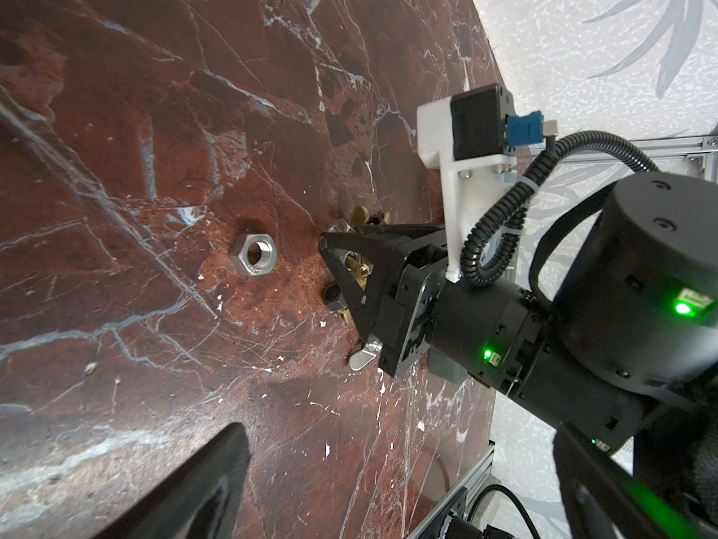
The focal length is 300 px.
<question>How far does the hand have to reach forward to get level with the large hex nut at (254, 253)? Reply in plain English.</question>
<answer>The large hex nut at (254, 253) lies ahead of the gripper tips, along the gripper axis, by 11.6 cm.</answer>
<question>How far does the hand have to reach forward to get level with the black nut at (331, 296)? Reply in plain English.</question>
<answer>The black nut at (331, 296) lies ahead of the gripper tips, along the gripper axis, by 14.6 cm.</answer>
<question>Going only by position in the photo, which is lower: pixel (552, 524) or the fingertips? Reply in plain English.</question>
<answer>In the photo, pixel (552, 524) appears lower than the fingertips.</answer>
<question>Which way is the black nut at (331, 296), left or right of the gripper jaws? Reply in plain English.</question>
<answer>In this image, the black nut at (331, 296) sits on the gripper's left.</answer>
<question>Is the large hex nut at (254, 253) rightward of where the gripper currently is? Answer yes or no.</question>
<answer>no</answer>
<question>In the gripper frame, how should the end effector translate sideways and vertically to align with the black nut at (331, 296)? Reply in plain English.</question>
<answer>The alignment correction needed for the black nut at (331, 296) in the end effector's frame is 5.7 cm left and 4.1 cm down.</answer>
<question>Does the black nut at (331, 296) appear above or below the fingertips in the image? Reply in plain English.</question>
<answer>The black nut at (331, 296) appears above the fingertips in the image.</answer>
